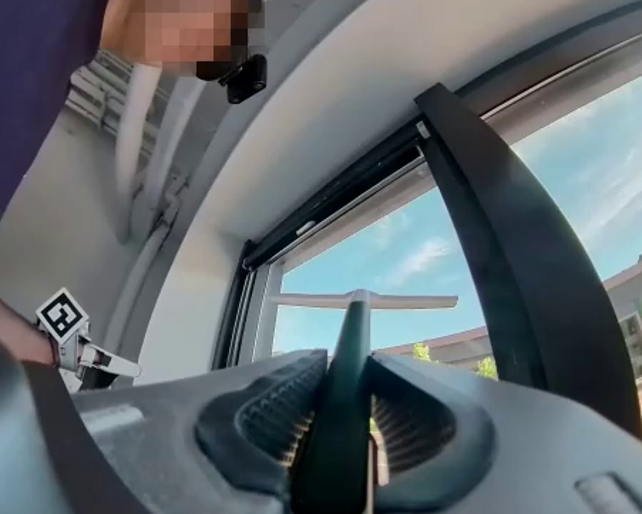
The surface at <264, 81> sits 34 cm from the camera.
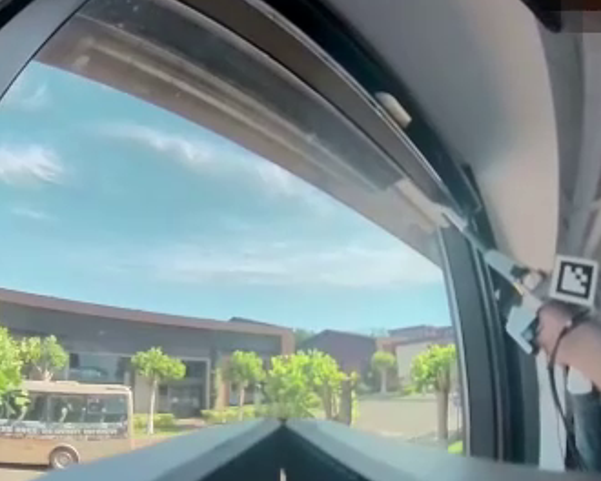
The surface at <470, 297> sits 55 cm from the camera.
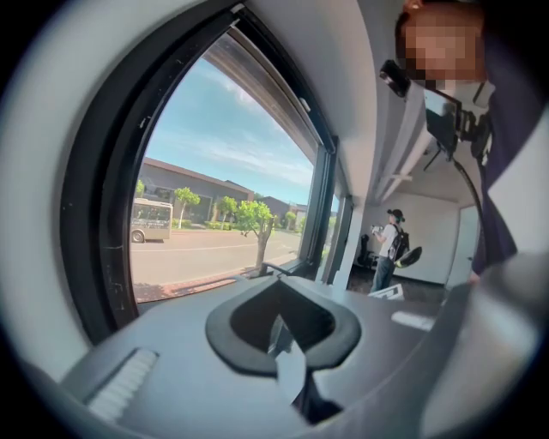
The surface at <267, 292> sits 8 cm from the camera.
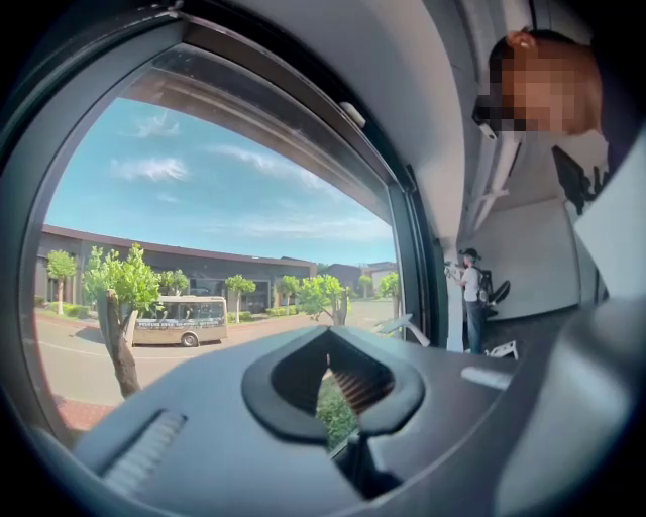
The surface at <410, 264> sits 52 cm from the camera.
